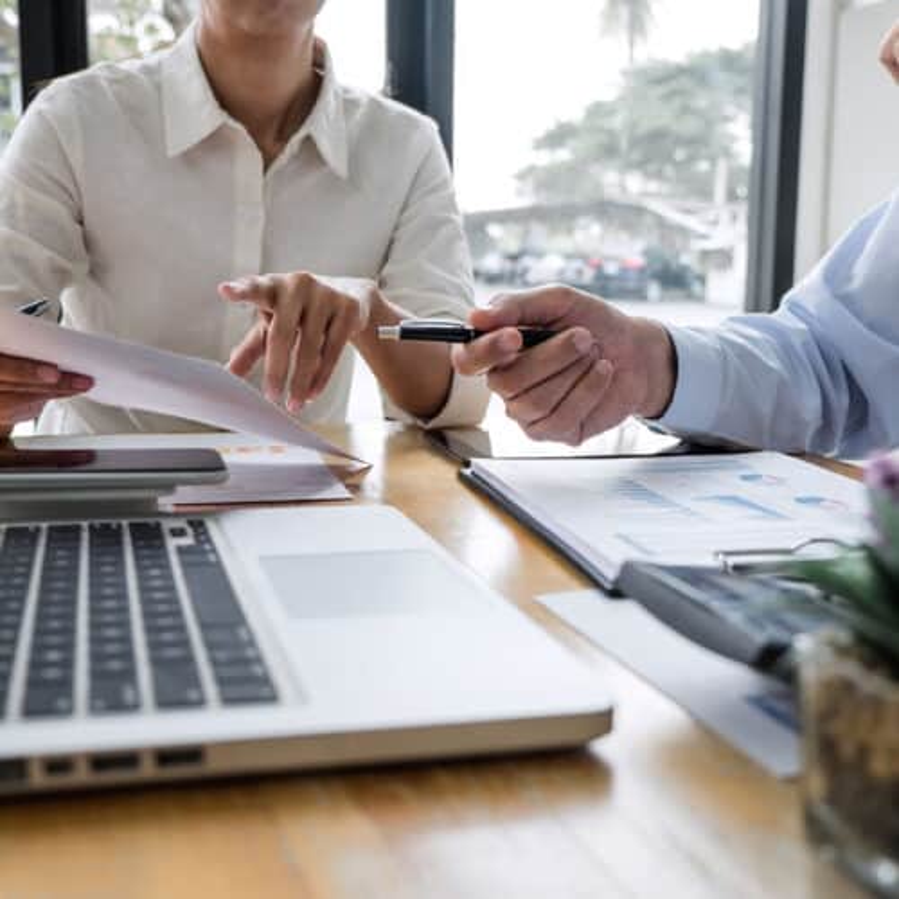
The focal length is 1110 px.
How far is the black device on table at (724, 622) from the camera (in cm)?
39.2
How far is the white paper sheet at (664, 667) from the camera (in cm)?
40.4
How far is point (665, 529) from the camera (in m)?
0.68
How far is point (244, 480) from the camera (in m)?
0.81
